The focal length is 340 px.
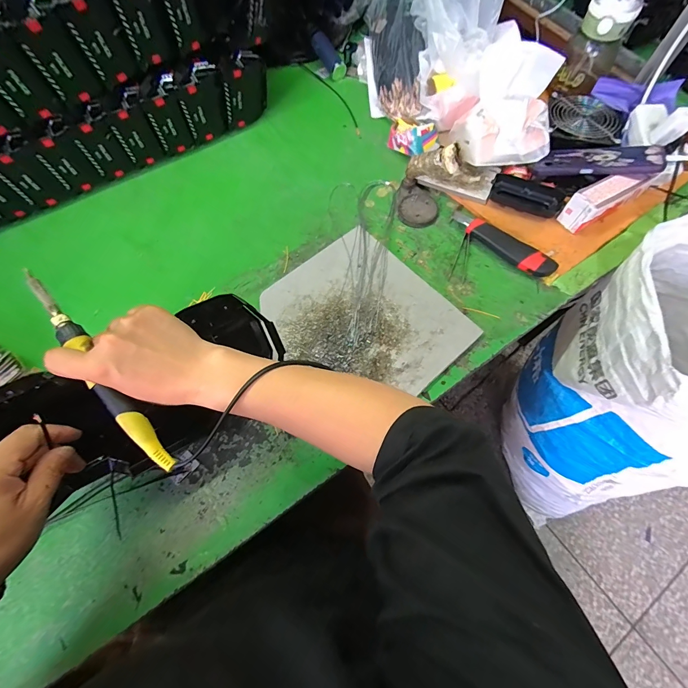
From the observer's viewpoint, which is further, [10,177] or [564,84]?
[564,84]

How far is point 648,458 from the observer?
514 millimetres

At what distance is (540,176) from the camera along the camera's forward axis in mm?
557

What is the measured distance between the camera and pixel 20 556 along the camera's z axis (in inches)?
9.90

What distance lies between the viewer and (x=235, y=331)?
1.272 feet

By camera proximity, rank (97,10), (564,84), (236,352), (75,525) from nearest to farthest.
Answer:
(236,352) → (75,525) → (97,10) → (564,84)

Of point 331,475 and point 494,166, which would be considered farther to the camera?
point 494,166

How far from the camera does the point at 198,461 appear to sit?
0.404 meters

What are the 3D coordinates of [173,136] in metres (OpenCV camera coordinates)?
(-0.295, -0.361, 0.584)

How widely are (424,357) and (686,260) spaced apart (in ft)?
1.744

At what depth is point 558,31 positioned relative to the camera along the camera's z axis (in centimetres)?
81.5

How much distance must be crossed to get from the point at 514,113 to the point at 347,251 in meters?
0.346

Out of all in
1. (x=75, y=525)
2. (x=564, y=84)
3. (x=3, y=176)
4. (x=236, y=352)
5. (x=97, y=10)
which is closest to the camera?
(x=236, y=352)

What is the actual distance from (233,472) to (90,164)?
1.811 ft

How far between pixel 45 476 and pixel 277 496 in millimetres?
213

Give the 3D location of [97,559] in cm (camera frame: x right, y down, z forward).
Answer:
(-26.8, 23.3, 36.5)

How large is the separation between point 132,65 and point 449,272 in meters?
0.553

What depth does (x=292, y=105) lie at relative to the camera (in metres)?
0.686

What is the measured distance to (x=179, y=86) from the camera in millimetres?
529

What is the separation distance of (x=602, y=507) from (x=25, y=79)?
153.0 cm

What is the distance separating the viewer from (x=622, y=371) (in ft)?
1.462

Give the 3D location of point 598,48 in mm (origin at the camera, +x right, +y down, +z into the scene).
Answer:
(440, -511, 582)

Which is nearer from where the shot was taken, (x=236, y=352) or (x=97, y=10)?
(x=236, y=352)
